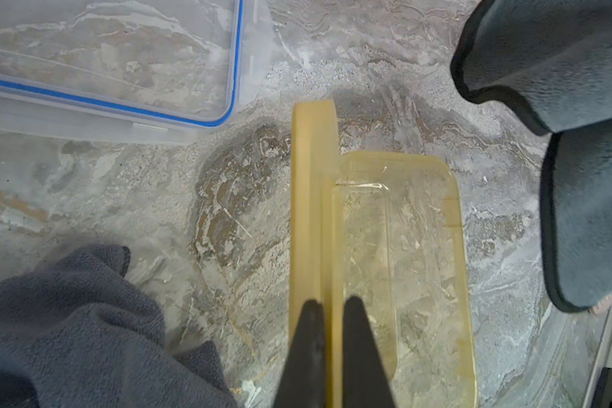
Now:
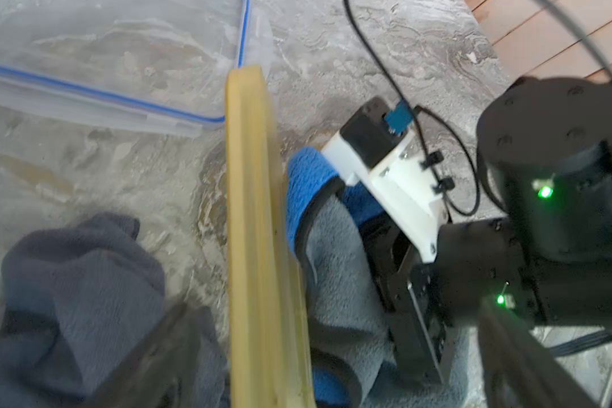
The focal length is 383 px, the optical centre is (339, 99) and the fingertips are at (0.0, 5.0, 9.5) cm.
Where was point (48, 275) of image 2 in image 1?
[26, 347]
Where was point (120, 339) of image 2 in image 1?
out of view
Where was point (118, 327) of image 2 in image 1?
out of view
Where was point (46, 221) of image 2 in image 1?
[16, 257]
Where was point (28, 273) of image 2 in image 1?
[0, 344]
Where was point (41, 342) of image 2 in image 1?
out of view
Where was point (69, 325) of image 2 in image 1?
out of view
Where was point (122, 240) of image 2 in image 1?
[112, 282]
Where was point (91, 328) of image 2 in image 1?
out of view
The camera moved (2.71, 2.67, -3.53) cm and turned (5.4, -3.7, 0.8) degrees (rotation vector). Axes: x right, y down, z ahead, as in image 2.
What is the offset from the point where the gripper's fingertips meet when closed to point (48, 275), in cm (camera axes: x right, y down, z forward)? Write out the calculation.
Match in image 1: (26, 347)
Lens distortion: small
With the camera's turn undone = (26, 347) rotated by (-5.4, 3.7, -0.8) degrees = (50, 392)
Disparity in y = 392 - 275 = 117 px
Pixels from centre = 392 - 99 = 293 px
Depth = (focal length * move down - pixels from centre * move ahead) / disparity = (383 * 2.67 - 293 * (-3.53)) / 117 = (1022.61 - (-1034.29)) / 117 = 2056.9 / 117 = 17.6 cm
Right of the camera ≈ -13.5 cm
Down from the camera ≈ 7.5 cm
From the fingertips = (right, down, depth) - fingertips = (-13.5, 7.5, 17.6) - (0.0, 5.0, 9.5) = (-13.5, 2.5, 8.1) cm
Between the fingers? no
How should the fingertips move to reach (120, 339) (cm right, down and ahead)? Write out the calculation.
Match in image 1: out of view, so can't triangulate
Depth by eye ≈ 17.2 cm
Right of the camera ≈ -9.9 cm
Down from the camera ≈ 10.1 cm
From the fingertips = (right, down, depth) - fingertips = (-9.9, 10.1, 17.2) - (0.0, 5.0, 9.5) = (-9.9, 5.1, 7.7) cm
Between the fingers? no
